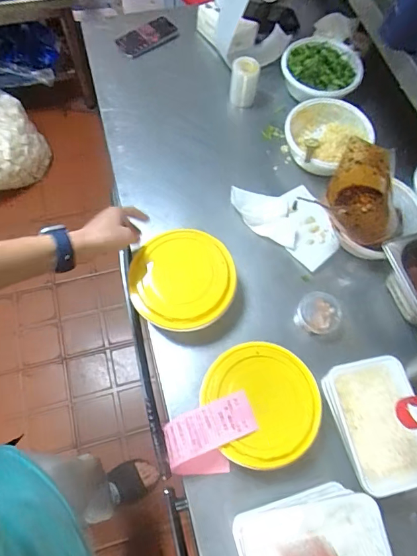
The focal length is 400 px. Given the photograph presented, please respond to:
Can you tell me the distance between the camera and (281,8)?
1079mm

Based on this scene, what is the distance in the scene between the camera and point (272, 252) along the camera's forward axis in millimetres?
736

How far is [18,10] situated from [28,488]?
1.679 metres

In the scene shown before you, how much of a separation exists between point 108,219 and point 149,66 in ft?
1.713

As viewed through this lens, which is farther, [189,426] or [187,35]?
[187,35]

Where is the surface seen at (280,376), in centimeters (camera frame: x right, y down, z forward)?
(10.4, 14.2, 56.7)

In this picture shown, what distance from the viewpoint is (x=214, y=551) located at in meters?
0.530

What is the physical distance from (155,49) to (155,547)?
1.359m

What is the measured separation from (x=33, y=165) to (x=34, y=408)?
983 mm

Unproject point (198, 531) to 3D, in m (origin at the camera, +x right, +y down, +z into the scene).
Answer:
(-0.014, 0.348, 0.543)

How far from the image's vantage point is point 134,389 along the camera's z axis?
1.385 m

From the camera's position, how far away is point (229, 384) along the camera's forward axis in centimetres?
57.2

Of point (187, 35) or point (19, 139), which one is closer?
point (187, 35)

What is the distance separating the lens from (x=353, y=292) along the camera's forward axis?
71.4 cm

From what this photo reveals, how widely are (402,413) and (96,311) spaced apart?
1225mm

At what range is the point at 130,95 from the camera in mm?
864

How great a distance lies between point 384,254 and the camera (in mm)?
659

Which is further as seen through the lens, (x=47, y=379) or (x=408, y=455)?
(x=47, y=379)

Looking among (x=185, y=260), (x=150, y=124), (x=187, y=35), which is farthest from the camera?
(x=187, y=35)

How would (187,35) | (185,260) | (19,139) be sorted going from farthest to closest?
(19,139) → (187,35) → (185,260)

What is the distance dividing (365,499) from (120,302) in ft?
3.784

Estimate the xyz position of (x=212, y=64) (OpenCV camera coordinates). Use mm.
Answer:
(10, -477, 886)

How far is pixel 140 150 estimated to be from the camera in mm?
808
